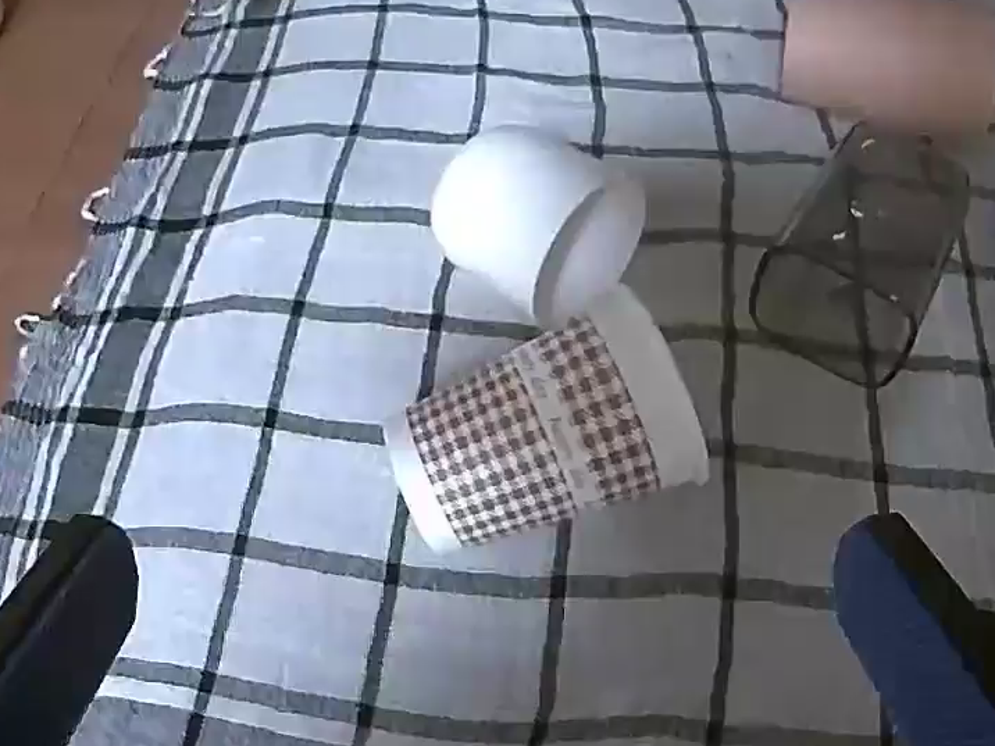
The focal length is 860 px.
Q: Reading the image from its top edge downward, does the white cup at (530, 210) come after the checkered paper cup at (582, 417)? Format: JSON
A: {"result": "no"}
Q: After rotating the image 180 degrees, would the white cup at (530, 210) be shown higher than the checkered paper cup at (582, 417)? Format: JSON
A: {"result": "no"}
